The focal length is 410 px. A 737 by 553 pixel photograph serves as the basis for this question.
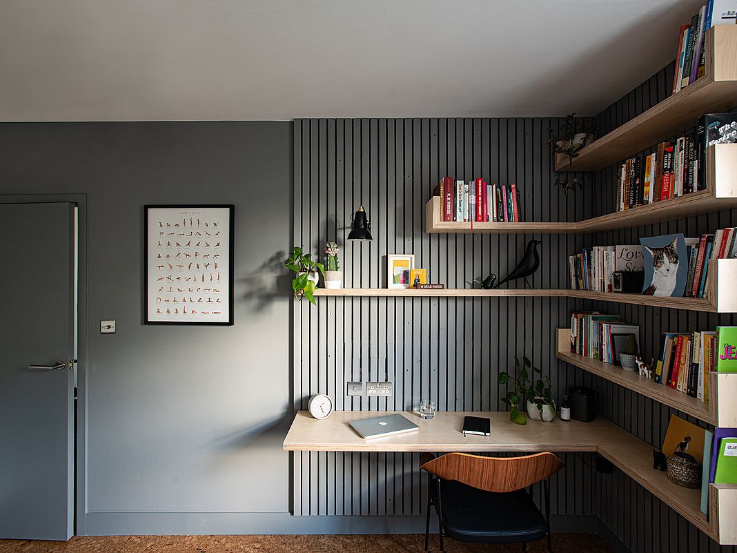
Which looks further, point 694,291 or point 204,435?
point 204,435

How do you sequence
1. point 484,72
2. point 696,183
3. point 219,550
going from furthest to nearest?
point 219,550 → point 484,72 → point 696,183

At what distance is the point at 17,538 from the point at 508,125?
12.6 ft

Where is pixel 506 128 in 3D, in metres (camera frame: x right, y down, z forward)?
(0.84, -0.89, 2.51)

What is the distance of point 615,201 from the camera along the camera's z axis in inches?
87.8

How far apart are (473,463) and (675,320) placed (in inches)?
42.7

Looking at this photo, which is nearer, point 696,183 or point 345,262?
point 696,183

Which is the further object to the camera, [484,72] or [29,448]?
[29,448]

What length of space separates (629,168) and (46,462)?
3560 millimetres

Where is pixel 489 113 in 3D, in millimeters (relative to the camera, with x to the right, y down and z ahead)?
(711, -955, 2429)

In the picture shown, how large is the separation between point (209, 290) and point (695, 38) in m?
2.52

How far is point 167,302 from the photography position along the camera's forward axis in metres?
2.52

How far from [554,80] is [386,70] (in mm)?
824

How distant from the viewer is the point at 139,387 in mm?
2533

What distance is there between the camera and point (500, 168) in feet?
8.22

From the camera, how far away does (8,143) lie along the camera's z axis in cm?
255

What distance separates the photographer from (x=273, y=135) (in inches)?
99.7

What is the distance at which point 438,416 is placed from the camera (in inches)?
94.6

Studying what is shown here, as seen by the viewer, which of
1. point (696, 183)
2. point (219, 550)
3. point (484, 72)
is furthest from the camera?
point (219, 550)

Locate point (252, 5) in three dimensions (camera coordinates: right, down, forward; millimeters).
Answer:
(-403, -941, 1441)

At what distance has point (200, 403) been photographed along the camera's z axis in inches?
99.5

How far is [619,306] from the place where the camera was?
2.25 meters

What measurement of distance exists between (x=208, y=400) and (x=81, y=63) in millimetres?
1850
